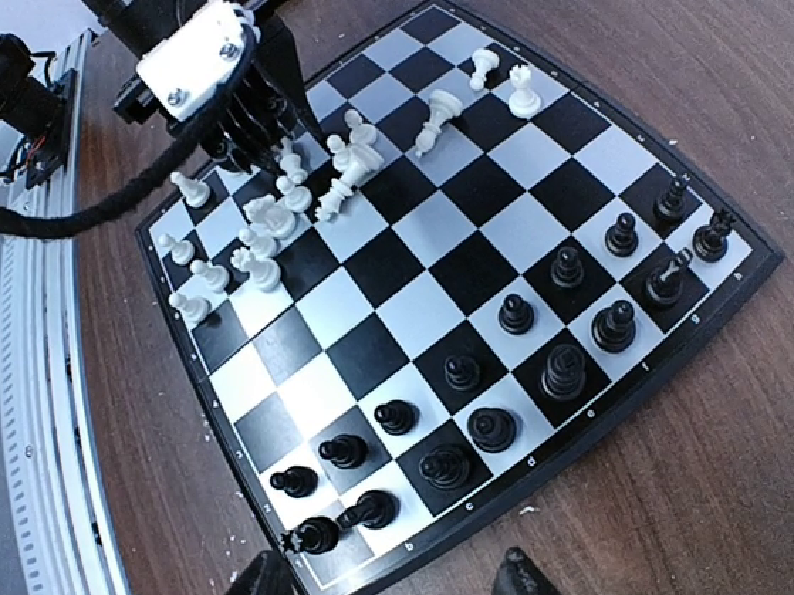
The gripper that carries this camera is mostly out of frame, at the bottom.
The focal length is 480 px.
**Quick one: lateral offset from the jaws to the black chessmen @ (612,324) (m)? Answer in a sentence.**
In the left-right direction, the black chessmen @ (612,324) is displaced from the claw by 0.09 metres right.

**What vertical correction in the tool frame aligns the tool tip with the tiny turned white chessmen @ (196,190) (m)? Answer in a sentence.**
The gripper's vertical error to the tiny turned white chessmen @ (196,190), expressed in its own frame, is 0.04 metres up.

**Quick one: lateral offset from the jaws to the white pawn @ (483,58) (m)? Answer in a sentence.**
In the left-right direction, the white pawn @ (483,58) is displaced from the claw by 0.06 metres right.

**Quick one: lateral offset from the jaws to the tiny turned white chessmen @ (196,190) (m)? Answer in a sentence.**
In the left-right direction, the tiny turned white chessmen @ (196,190) is displaced from the claw by 0.12 metres left.

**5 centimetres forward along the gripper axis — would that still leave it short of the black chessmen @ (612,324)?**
Yes

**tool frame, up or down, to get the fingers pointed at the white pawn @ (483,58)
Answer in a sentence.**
To aim directly at the white pawn @ (483,58), the end effector must shift, in its own frame, up.

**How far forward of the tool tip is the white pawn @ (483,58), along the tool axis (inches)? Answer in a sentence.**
The forward offset of the white pawn @ (483,58) from the gripper's fingertips along the tool axis is 9 inches.

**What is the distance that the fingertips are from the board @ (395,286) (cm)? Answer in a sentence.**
The straight-line distance between the gripper tips and the board @ (395,286) is 15 centimetres.

